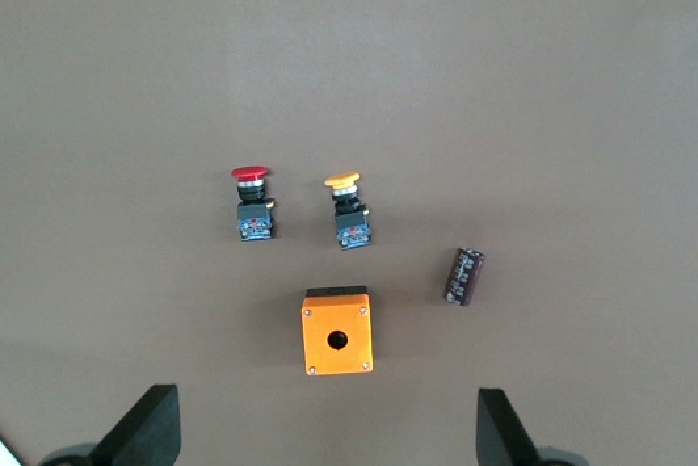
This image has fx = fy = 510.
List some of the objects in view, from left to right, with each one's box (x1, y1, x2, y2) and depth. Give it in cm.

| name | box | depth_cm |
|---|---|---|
| yellow push button switch | [302, 286, 374, 375] | 53.6 |
| black cylindrical capacitor | [443, 248, 485, 306] | 57.1 |

